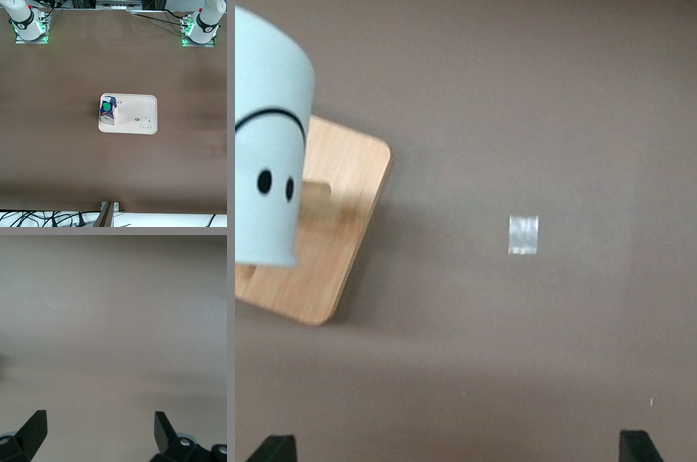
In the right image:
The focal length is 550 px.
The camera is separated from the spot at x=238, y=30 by 7.4 in.
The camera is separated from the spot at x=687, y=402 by 17.3 in.
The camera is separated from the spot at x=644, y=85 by 18.3 in.
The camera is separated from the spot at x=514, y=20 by 18.6 in.
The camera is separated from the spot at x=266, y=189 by 7.8 in.
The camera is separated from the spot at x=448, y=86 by 18.4 in.
